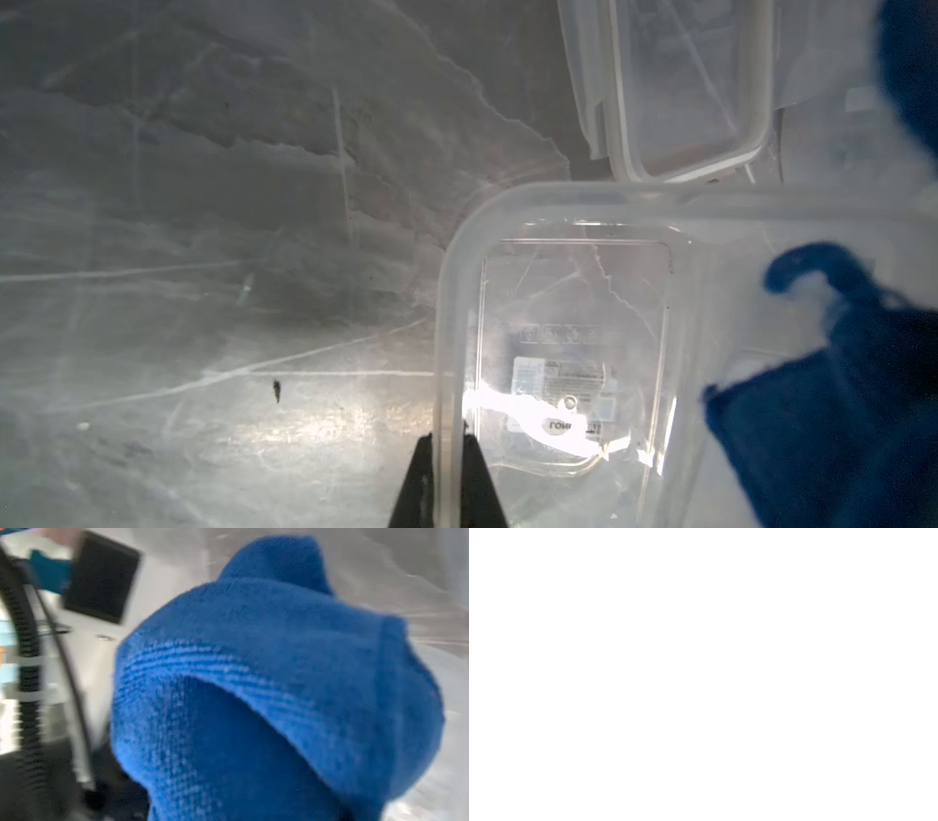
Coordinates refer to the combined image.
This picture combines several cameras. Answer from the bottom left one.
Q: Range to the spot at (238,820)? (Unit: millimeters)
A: About 69 millimeters.
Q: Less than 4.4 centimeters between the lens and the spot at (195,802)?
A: No.
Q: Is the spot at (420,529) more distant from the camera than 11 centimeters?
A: Yes.
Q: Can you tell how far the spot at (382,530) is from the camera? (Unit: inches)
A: About 8.7 inches.
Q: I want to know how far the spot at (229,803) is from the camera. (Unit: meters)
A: About 0.069 meters.
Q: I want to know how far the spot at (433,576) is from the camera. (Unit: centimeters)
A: About 20.8 centimeters.
